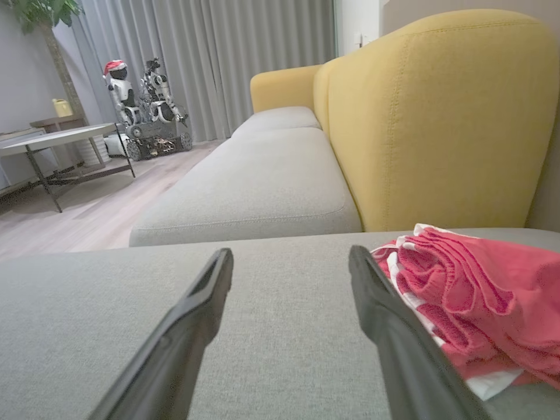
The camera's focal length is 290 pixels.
- the spot at (226, 340) camera depth (millimeters): 271
- point-to-point distance the spot at (410, 142)–the spot at (226, 340) (millimeters): 436
- depth of the spot at (180, 52) (millimeters): 3463
- the spot at (302, 144) depth from viewpoint (millimeters): 1140
- distance from camera to the spot at (37, 347) (millimeters): 298
- camera range to the spot at (305, 53) (millimeters): 3422
